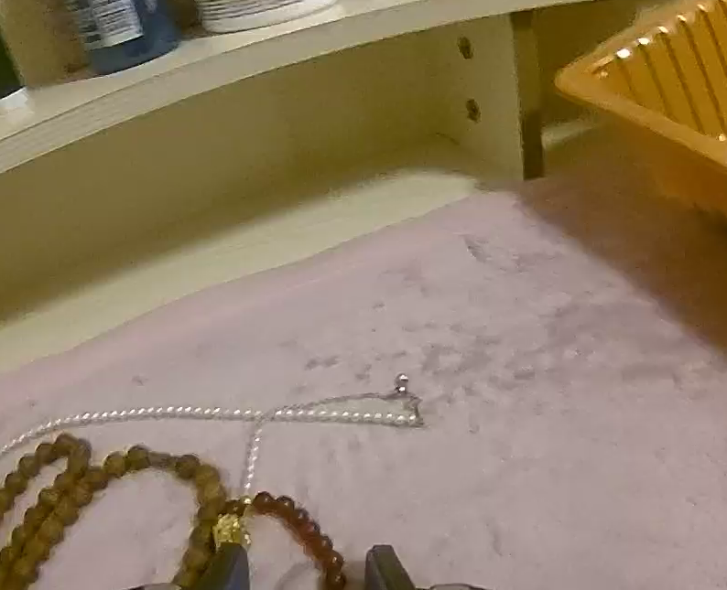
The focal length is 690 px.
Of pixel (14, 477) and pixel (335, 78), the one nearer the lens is pixel (14, 477).
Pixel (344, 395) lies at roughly 22cm from the camera.
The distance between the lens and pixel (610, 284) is 24cm.
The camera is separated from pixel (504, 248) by 27cm.
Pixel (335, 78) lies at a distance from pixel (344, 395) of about 21cm.
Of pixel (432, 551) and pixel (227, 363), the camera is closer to pixel (432, 551).
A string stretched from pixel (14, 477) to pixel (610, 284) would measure 22cm.
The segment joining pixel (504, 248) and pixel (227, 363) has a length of 12cm.
